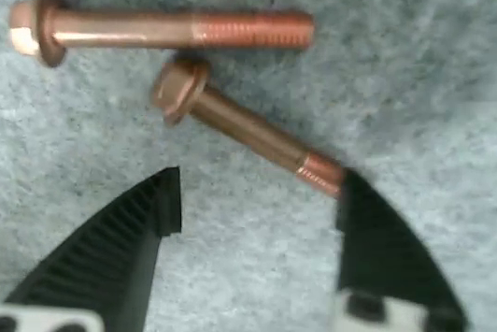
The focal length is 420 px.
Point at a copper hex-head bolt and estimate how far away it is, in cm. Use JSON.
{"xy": [45, 28], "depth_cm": 10.5}
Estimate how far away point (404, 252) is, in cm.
8.7
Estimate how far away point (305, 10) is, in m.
0.106
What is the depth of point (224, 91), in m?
0.124
